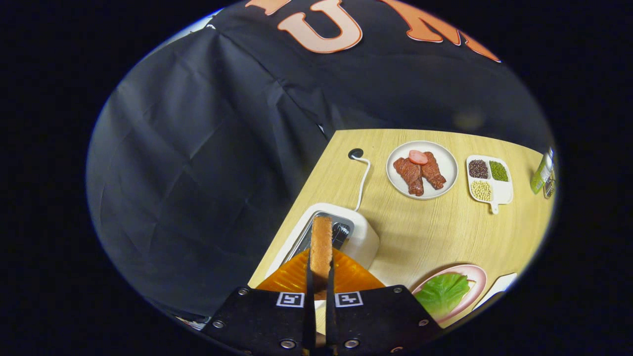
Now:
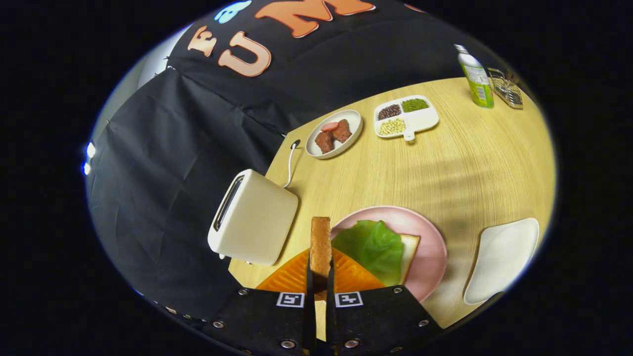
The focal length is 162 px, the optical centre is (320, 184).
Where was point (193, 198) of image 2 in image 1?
[199, 186]
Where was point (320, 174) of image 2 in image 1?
[405, 215]
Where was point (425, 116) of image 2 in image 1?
[505, 190]
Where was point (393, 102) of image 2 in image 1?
[482, 158]
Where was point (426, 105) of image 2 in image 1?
[507, 176]
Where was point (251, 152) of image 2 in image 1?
[280, 136]
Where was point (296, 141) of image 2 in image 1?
[356, 150]
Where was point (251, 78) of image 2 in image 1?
[313, 54]
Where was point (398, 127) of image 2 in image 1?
[487, 193]
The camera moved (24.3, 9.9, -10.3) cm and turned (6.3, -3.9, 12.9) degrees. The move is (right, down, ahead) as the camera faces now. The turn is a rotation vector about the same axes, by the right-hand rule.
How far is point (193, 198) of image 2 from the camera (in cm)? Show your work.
Match in image 1: (199, 186)
Lens distortion: too large to triangulate
Depth by eye ≈ 71.0 cm
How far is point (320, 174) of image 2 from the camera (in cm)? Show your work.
Match in image 1: (405, 215)
Lens distortion: too large to triangulate
Depth by eye ≈ 42.5 cm
